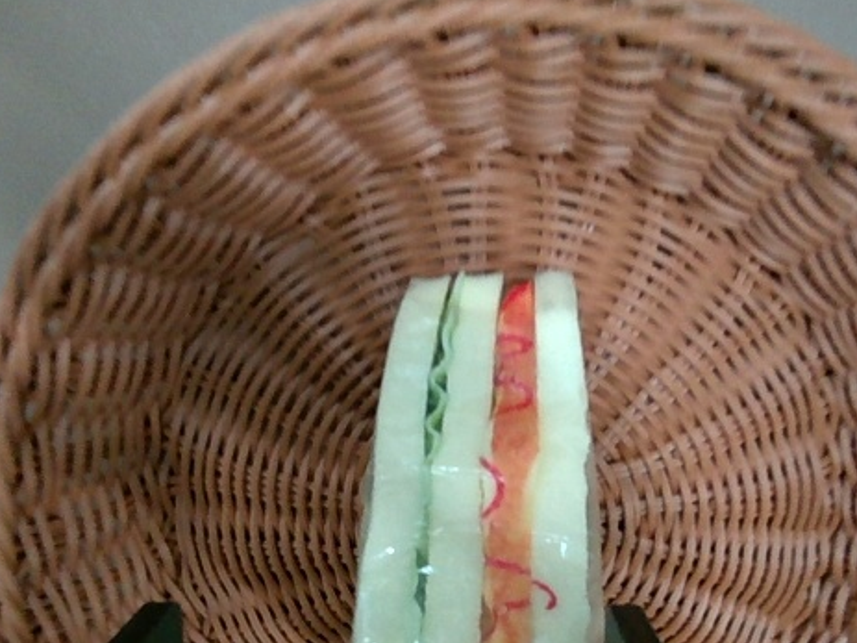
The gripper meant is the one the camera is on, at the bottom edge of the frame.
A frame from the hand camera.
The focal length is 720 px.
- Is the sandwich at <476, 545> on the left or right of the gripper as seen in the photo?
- right
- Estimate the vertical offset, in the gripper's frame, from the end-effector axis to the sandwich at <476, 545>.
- 1.9 centimetres up
